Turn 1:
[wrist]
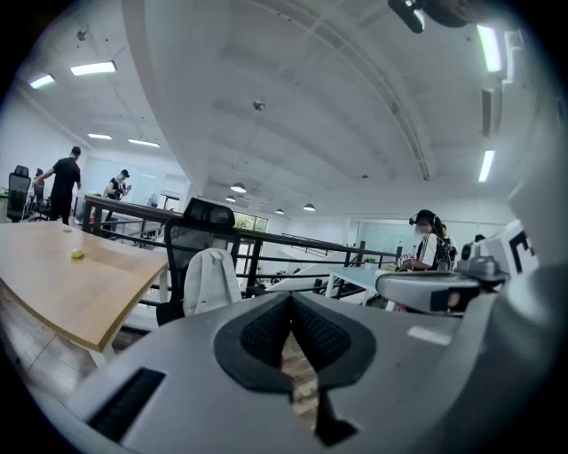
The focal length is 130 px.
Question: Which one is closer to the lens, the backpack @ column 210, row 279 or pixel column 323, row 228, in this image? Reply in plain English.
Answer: Should be the backpack @ column 210, row 279.

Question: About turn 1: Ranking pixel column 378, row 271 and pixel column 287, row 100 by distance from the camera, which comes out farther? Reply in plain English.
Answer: That would be pixel column 287, row 100.

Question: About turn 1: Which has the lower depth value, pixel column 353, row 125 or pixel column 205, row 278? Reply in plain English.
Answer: It looks like pixel column 205, row 278 is nearer.

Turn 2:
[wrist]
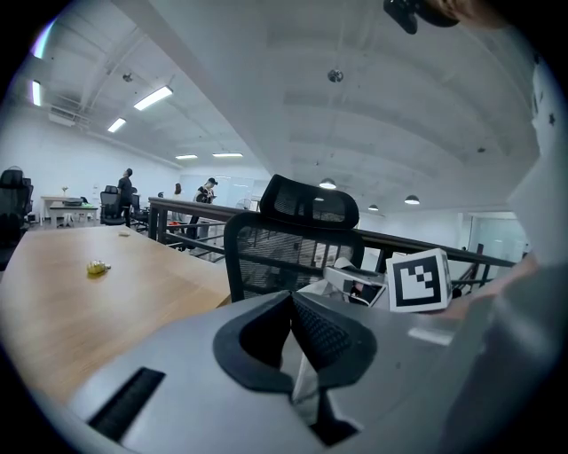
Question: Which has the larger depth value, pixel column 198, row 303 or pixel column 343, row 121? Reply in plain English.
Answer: Pixel column 343, row 121 is further away.

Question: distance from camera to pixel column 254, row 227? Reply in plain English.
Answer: Somewhere near 0.40 meters.

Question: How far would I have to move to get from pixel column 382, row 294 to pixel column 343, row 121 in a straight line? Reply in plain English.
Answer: Best guess: 3.94 meters.

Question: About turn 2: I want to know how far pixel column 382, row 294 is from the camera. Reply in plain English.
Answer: Close to 0.14 meters.

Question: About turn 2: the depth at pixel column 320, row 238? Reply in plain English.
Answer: Approximately 0.47 meters.

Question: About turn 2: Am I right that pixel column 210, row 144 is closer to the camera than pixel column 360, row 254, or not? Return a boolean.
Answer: False

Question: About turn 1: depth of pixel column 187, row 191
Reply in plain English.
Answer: It's 4.27 meters away.

